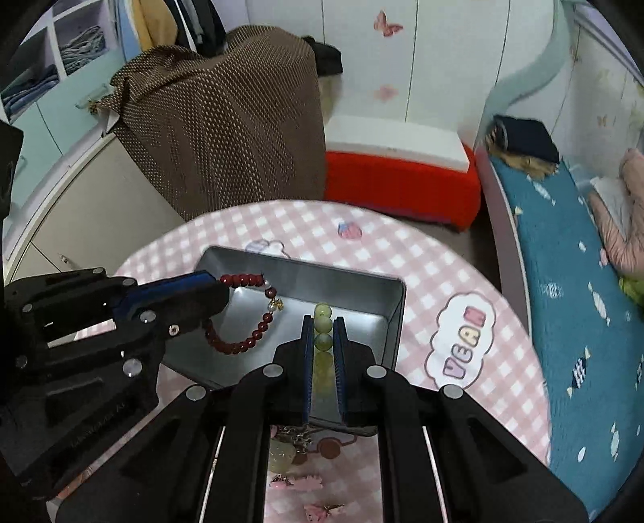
Farther one, pixel column 284, row 322 or pixel column 131, row 157?
Answer: pixel column 131, row 157
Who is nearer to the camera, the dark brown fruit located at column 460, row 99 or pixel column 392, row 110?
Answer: dark brown fruit not visible
Find the pink checked round table. Give the pixel, then the depth in centimetres.
Answer: column 442, row 258, 22.6 cm
Locate a grey metal box with one point.
Answer: column 362, row 293
